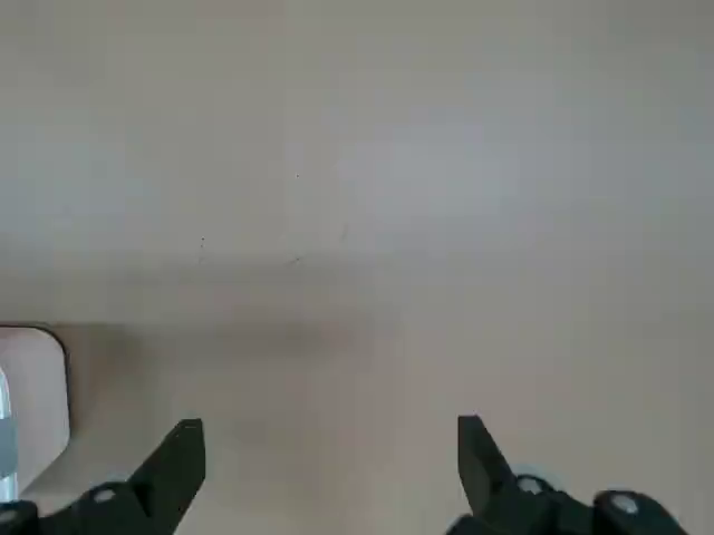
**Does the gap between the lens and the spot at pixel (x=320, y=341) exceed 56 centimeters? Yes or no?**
no

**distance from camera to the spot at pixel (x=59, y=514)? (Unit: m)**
Somewhere near 0.095 meters.

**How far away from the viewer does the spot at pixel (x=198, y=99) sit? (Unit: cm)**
It's about 23.0 centimeters away.

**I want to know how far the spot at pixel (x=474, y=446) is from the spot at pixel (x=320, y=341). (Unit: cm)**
Somewhere around 14.3 centimeters.

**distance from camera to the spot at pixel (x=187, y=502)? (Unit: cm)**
12.8 centimeters.

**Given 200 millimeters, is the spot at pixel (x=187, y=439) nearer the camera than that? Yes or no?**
yes

